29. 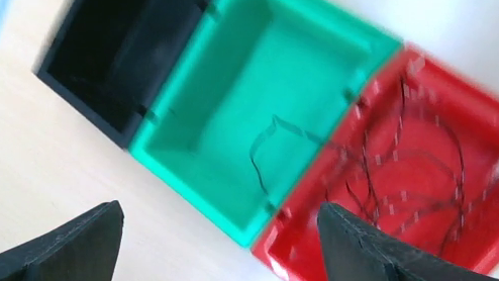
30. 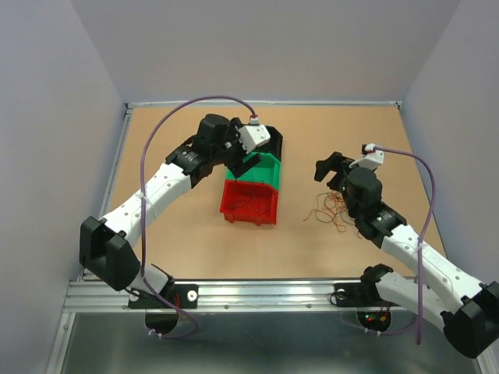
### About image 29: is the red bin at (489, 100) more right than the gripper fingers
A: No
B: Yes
B: Yes

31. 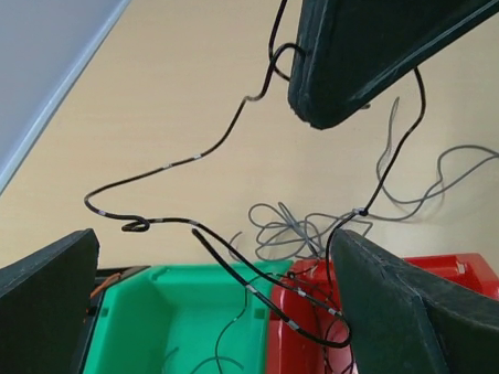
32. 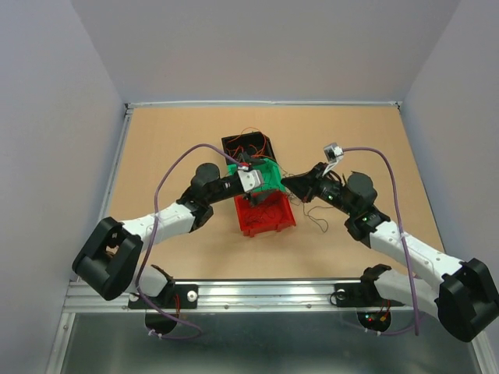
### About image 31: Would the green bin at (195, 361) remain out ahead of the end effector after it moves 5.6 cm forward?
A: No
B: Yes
A: No

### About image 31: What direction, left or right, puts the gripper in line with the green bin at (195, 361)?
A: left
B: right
A: left

